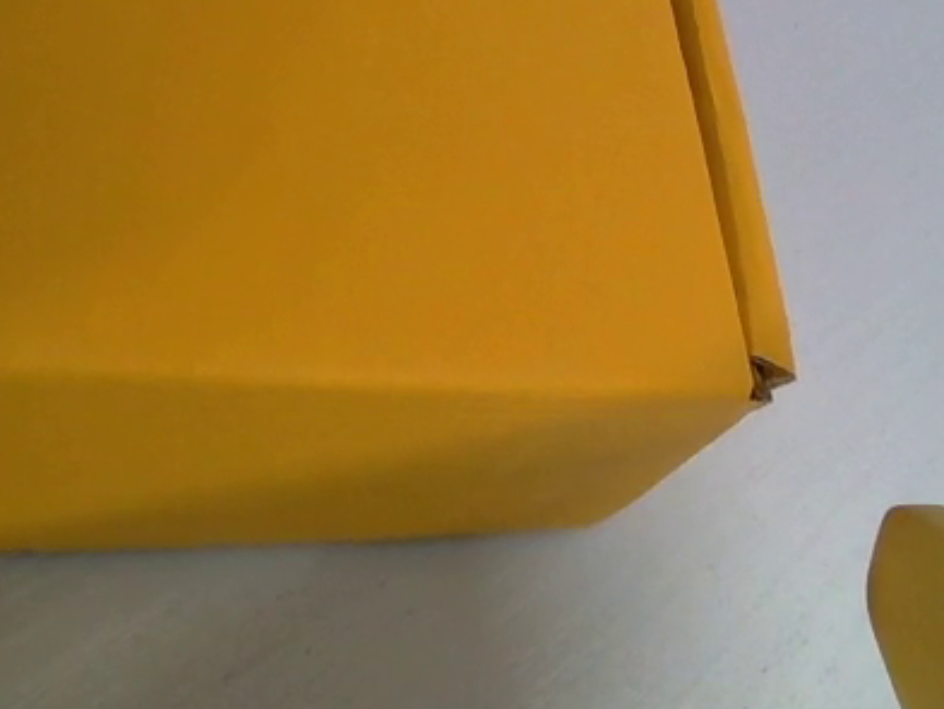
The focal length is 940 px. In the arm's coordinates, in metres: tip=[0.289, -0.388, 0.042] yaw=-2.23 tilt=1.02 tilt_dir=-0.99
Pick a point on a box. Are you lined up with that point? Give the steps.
Box: pixel (152, 78)
Where the gripper would land if lowered vertically: (312, 593)
Offset right in the image: about -0.034 m
Offset up in the image: about 0.037 m
Image right, in the arm's axes = (cos(yaw), sin(yaw)) = (cos(-2.23), sin(-2.23)) = (-0.612, -0.790)
Image up, in the arm's axes = (-sin(yaw), cos(yaw)) = (0.790, -0.612)
Move = offset right * image right + offset up * image up = -0.034 * (-0.612, -0.790) + 0.037 * (0.790, -0.612) = (0.050, 0.004) m
Goal = tip + move = (0.289, -0.388) + (0.050, 0.004) = (0.339, -0.384) m
Length of the move = sqrt(0.050^2 + 0.004^2) = 0.050 m
Lined up (within 0.02 m)? 0.050 >= 0.02, so no
